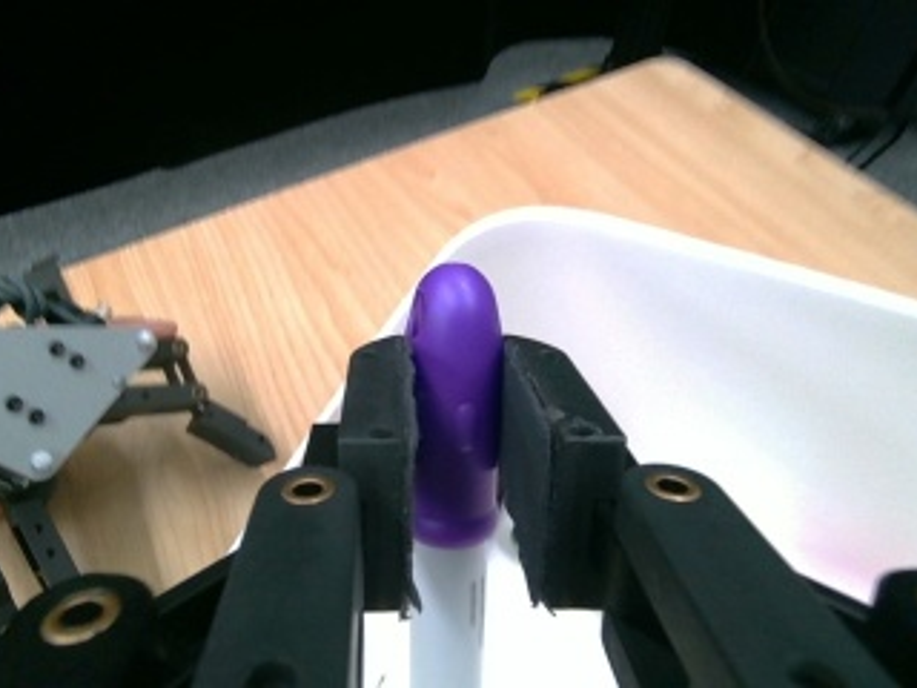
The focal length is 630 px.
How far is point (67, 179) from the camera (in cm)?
136.2
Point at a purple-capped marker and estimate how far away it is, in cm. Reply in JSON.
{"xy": [451, 316], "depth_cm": 9.7}
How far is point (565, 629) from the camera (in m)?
0.247
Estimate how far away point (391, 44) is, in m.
1.473
